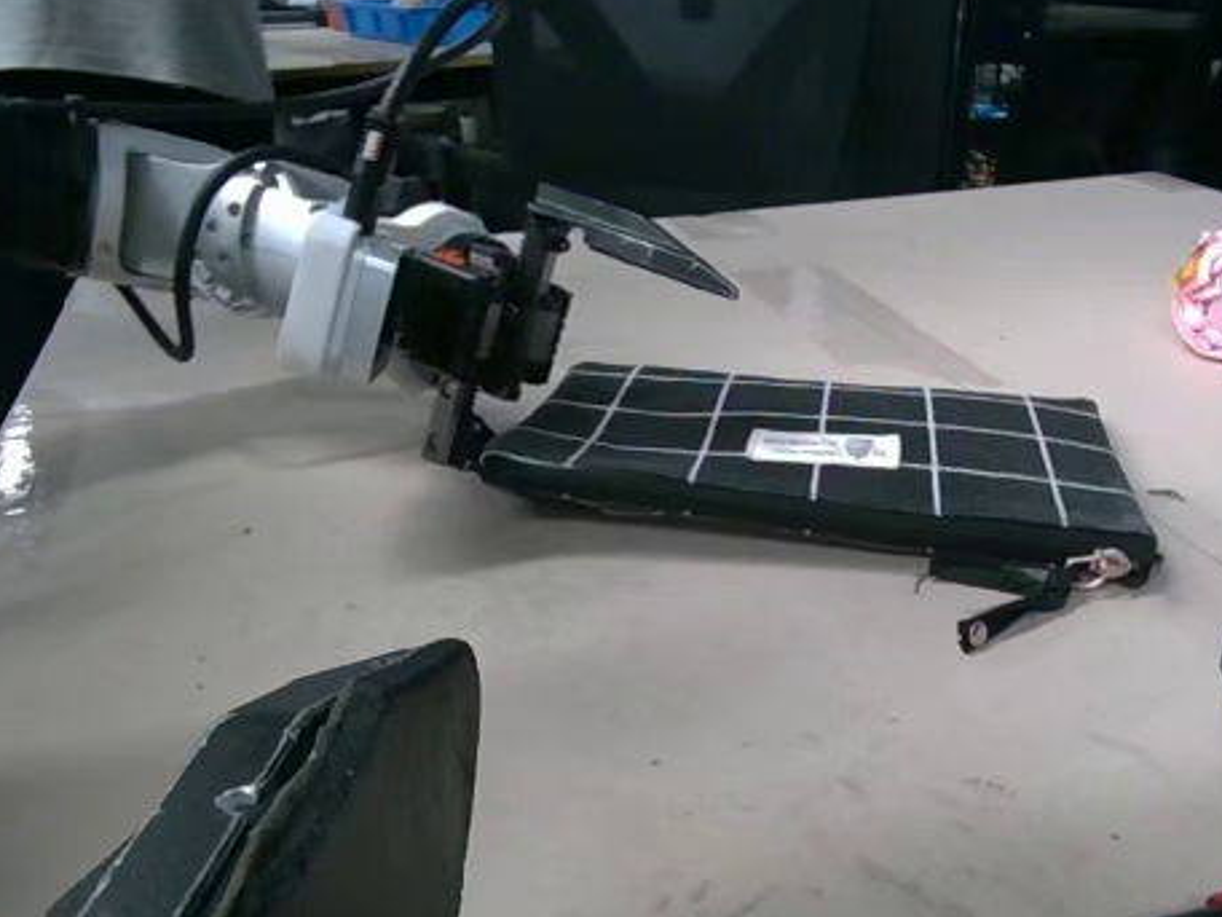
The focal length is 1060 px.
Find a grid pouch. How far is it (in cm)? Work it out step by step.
Location: (995, 483)
Edge pixels: (495, 485), (1152, 534)
Apparent size = sqrt((1152 - 495)^2 + (534 - 485)^2) = 659 px
True size: about 21.6 cm
Distance from the camera = focal length * true size / apparent size = 1060 * 21.6 / 659 = 34.7 cm
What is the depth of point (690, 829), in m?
0.241
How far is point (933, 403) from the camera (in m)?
0.415
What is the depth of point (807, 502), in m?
0.347
